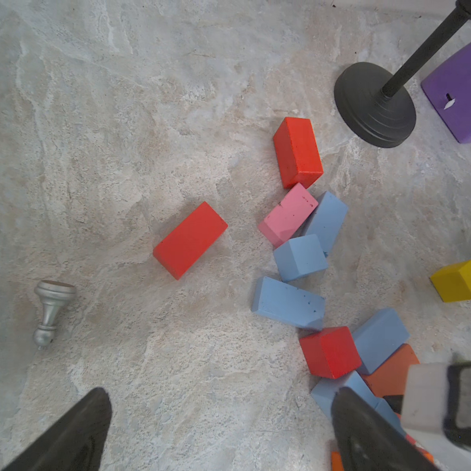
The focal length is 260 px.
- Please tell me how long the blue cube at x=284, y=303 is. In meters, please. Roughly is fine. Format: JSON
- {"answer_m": 0.06}
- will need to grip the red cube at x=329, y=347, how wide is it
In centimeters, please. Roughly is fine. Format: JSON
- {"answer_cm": 4}
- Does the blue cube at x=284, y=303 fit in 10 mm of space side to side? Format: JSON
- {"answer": false}
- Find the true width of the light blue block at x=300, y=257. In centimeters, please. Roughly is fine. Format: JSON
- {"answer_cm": 4}
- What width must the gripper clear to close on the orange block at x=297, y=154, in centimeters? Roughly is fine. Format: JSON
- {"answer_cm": 4}
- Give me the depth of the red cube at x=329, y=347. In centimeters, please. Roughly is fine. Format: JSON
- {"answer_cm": 20}
